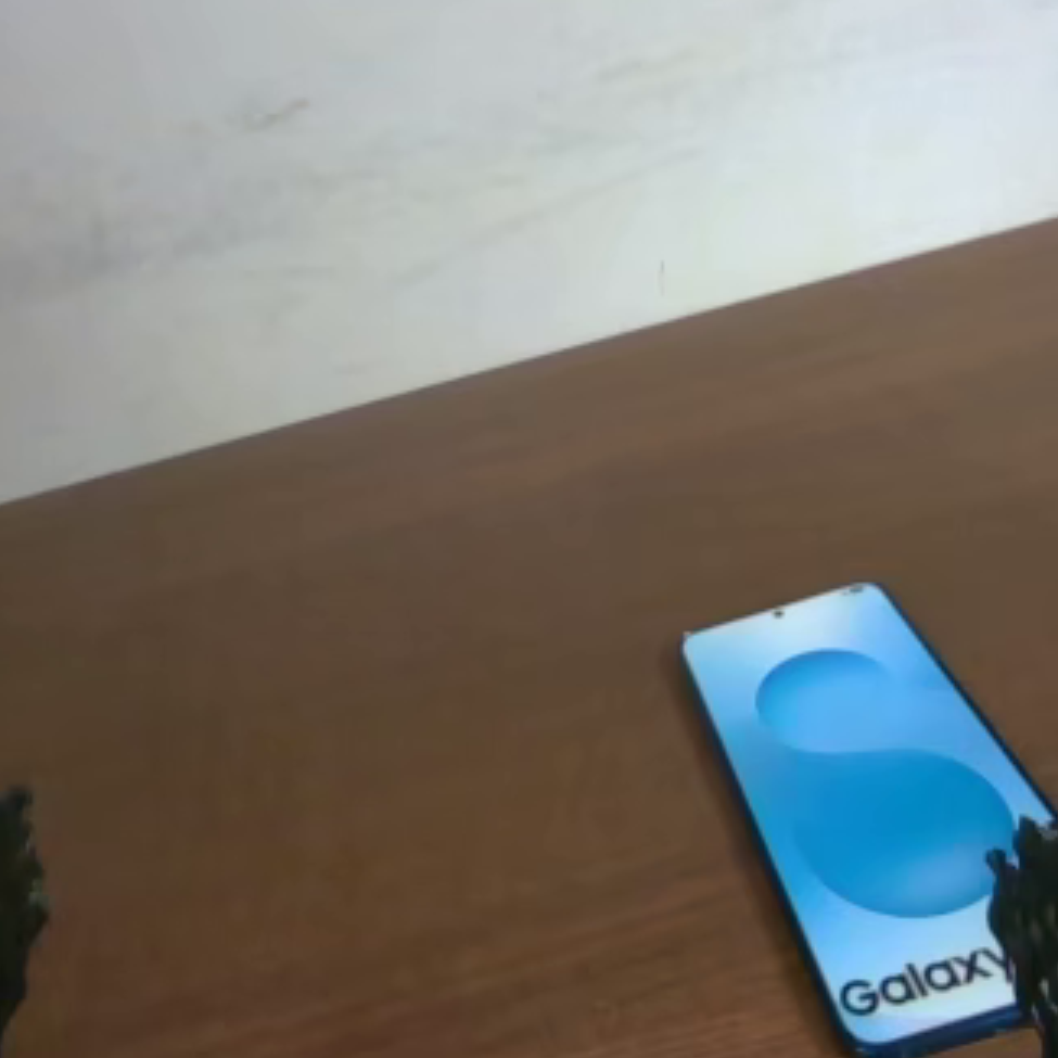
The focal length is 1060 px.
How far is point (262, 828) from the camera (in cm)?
35.4
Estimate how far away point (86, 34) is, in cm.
53.5
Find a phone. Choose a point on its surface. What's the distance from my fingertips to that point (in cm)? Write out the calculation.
Where the fingertips would meet: pixel (527, 868), depth ≈ 9.5 cm
Phone: pixel (887, 795), depth ≈ 29.7 cm
Forward = object depth - fingertip depth = 29.7 - 9.5 = 20.2 cm
Right of the fingertips ≈ 9.9 cm
Down from the fingertips ≈ 5.1 cm
Straight-line distance = sqrt(forward^2 + right^2 + down^2) = sqrt(20.2^2 + 9.9^2 + 5.1^2) = 23.1 cm
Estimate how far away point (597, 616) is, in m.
0.407
